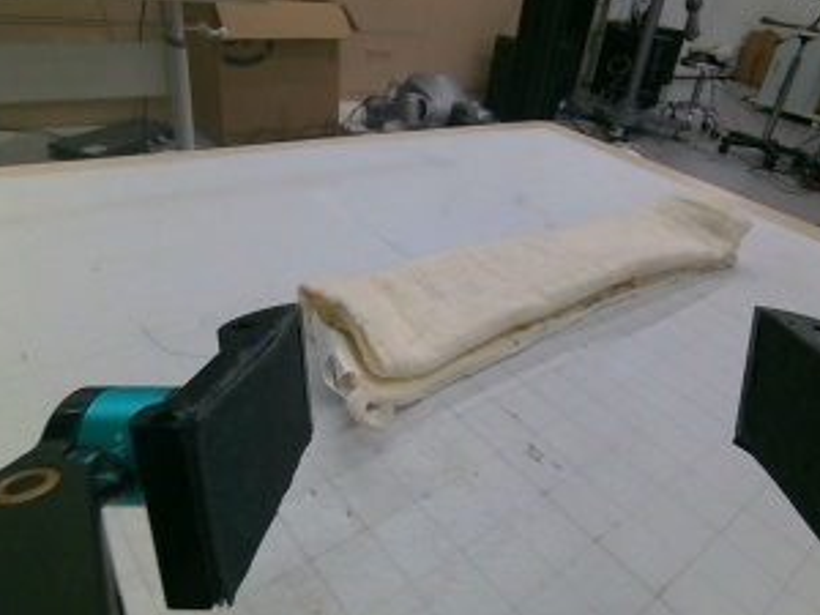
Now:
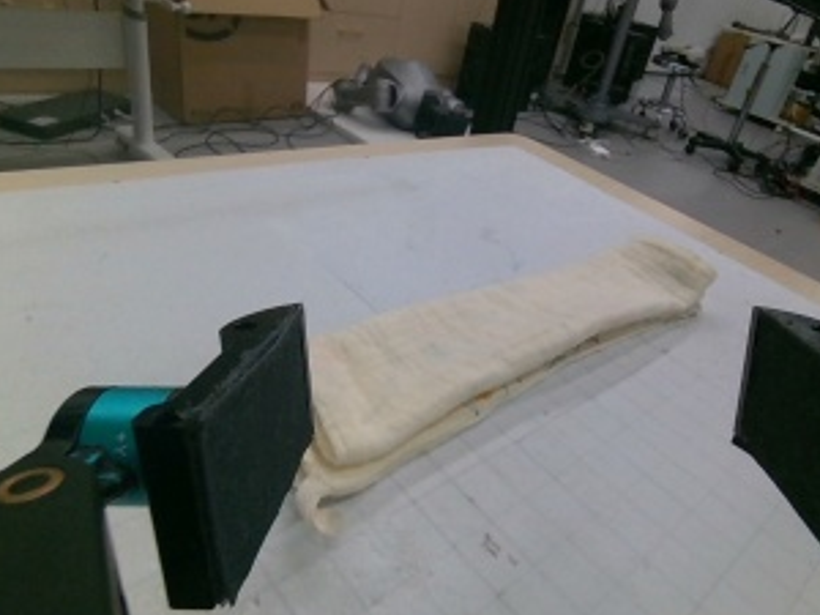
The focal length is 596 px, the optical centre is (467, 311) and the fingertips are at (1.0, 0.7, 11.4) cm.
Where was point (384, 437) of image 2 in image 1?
[428, 355]
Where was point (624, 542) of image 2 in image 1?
[667, 453]
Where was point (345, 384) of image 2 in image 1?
[389, 313]
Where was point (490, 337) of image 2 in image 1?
[526, 276]
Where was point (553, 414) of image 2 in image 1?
[591, 347]
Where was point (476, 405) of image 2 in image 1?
[515, 336]
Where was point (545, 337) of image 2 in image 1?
[580, 274]
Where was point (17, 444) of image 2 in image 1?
[91, 365]
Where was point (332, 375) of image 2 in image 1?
[376, 306]
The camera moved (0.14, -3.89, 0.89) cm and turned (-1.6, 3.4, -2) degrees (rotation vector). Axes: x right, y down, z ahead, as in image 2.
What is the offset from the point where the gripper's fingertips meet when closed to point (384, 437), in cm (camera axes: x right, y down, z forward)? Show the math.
In image 1: (428, 355)
Lens distortion: small
Without the rotation = (428, 355) rotated by (1.6, -3.4, 2) degrees = (391, 336)
Disparity in y = 336 - 437 = -101 px
Pixels from centre = 336 - 311 = 25 px
Depth = (focal length * move down - pixels from centre * move ahead) / disparity = (596 * (-3.89) - 25 * 0.89) / (-101) = (-2318.44 - 22.25) / (-101) = -2340.69 / (-101) = 23.2 cm
Right of the camera = (x - centre x) * depth / focal length = (384 - 467) * 23.2 / 596 = -3.2 cm
Down from the camera = (y - centre y) * depth / focal length = (437 - 311) * 23.2 / 596 = 4.9 cm
Offset = (right, down, depth) - fingertips = (-3.2, 4.9, 23.2) - (1.0, 0.7, 11.4) = (-4.2, 4.2, 11.8) cm
If I closed now, would that point be between the fingertips? no
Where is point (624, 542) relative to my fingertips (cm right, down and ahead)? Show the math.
In image 1: (667, 453)
Lens distortion: small
Without the rotation = (667, 453) rotated by (1.6, -3.4, 2) degrees = (623, 439)
Disparity in y = 439 - 542 = -103 px
Pixels from centre = 439 - 311 = 128 px
Depth = (focal length * move down - pixels from centre * move ahead) / disparity = (596 * (-3.89) - 128 * 0.89) / (-103) = (-2318.44 - 113.92) / (-103) = -2432.36 / (-103) = 23.6 cm
Right of the camera = (x - centre x) * depth / focal length = (624 - 467) * 23.6 / 596 = 6.2 cm
Down from the camera = (y - centre y) * depth / focal length = (542 - 311) * 23.6 / 596 = 9.1 cm
Offset = (right, down, depth) - fingertips = (6.2, 9.1, 23.6) - (1.0, 0.7, 11.4) = (5.2, 8.4, 12.2) cm
If I closed now, would that point be between the fingertips? no
